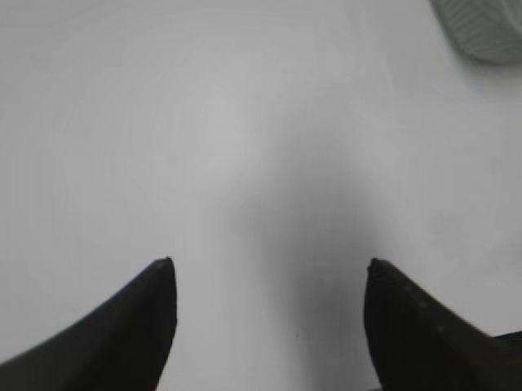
**Question:** How close are the fingertips to the basket near (481, 28), distance-wise?
[A] 239 millimetres [B] 361 millimetres [C] 105 millimetres [D] 159 millimetres
**Answer:** A

